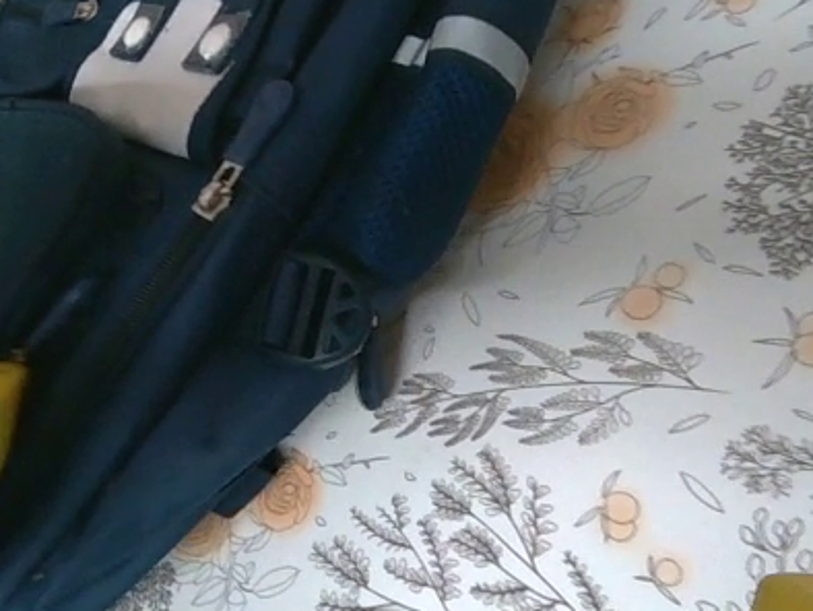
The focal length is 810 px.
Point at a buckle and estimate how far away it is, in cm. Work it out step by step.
Pixel: (320, 314)
Edges: (266, 287), (368, 338)
Size in pixels = √((368 − 266)² + (338 − 287)²) = 114 px
Physical size ≈ 3.4 cm
Depth = focal length × physical size ÷ size in pixels = 810 × 3.4 ÷ 114 = 24.2 cm
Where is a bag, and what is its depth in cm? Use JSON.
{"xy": [194, 292], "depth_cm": 24.4}
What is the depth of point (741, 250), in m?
0.228
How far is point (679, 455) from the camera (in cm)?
22.1
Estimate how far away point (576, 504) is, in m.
0.233
